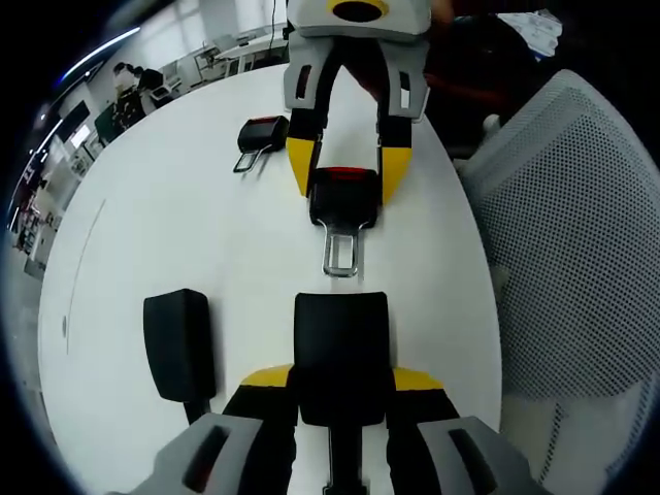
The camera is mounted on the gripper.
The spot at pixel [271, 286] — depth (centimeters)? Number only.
15.1
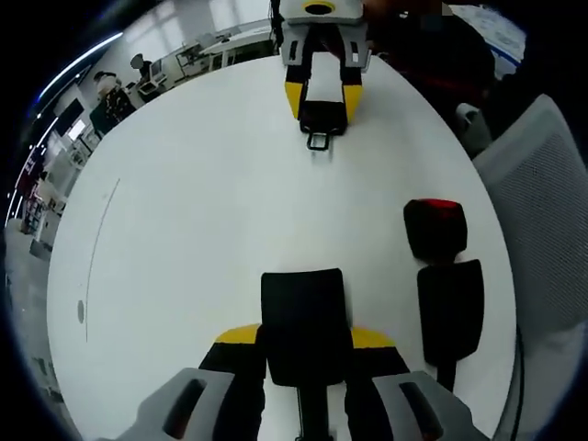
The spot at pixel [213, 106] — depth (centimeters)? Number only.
26.6
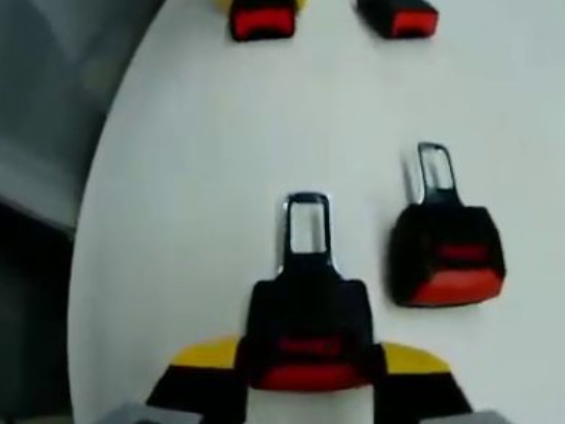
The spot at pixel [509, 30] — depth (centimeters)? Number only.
23.3
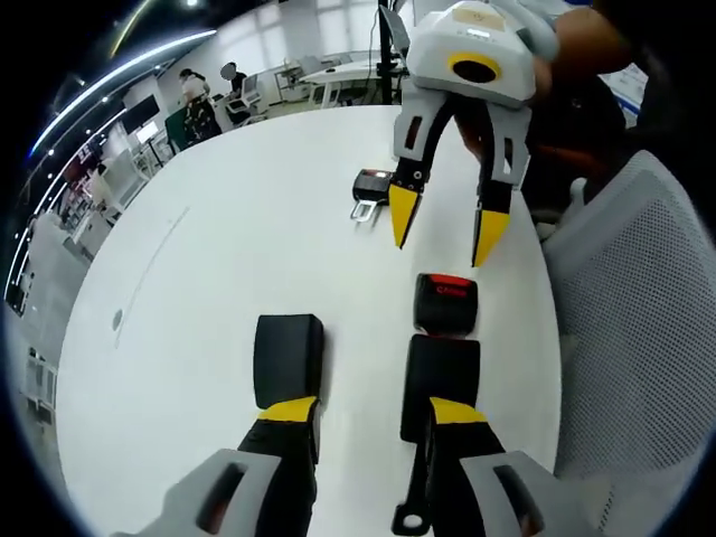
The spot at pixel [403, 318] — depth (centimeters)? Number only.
19.7
